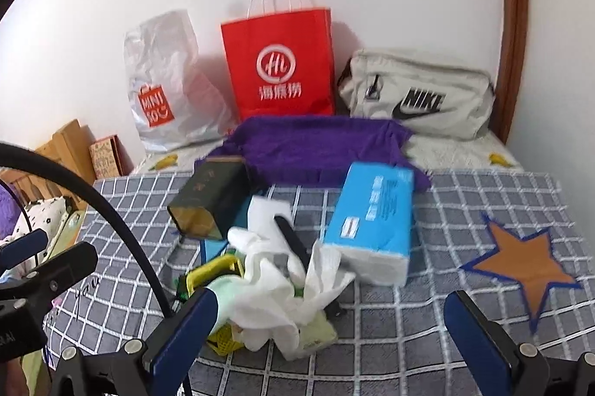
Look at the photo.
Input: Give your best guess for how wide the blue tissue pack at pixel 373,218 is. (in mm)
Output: 86 mm
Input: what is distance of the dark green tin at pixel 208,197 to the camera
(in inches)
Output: 12.6 in
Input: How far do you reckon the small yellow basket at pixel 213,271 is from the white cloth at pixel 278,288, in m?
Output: 0.098 m
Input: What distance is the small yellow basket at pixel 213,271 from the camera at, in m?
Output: 0.266 m
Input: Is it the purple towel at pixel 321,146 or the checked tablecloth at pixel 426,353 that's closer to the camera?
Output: the checked tablecloth
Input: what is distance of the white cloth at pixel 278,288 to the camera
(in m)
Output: 0.216 m
